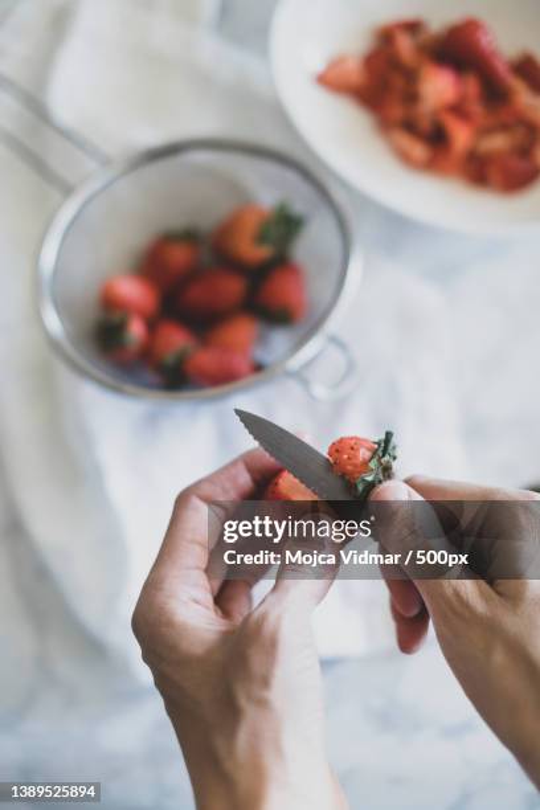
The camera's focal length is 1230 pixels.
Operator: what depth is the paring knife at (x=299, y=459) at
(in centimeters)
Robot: approx. 51.9cm
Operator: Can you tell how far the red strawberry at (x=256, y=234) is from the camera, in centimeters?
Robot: approx. 85.8cm
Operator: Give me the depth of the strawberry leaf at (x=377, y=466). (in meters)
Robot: approx. 0.527m
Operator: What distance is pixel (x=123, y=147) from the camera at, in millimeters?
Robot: approx. 891mm
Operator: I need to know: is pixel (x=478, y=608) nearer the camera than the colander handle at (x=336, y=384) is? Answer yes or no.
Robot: yes
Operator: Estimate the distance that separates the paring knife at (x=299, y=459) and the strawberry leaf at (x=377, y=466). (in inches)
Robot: approx. 1.4in
